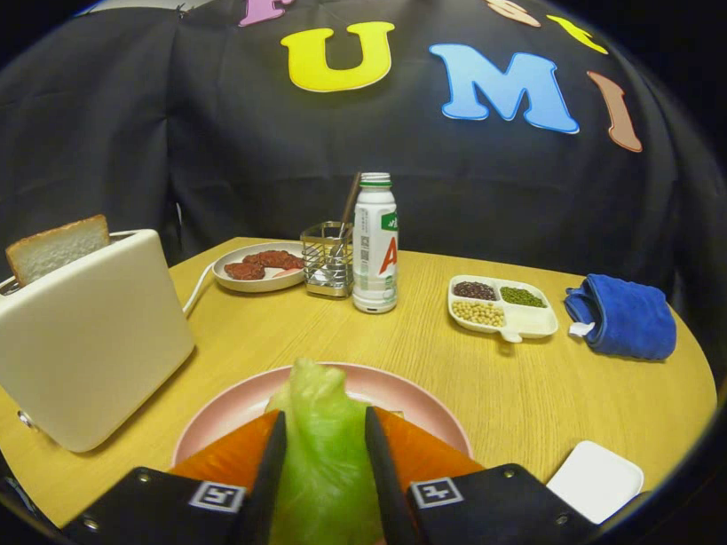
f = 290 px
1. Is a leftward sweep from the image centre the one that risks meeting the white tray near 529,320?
no
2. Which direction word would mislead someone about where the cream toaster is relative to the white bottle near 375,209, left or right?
right
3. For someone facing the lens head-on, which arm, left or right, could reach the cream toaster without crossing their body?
right
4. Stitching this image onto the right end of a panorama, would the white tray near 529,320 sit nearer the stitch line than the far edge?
no
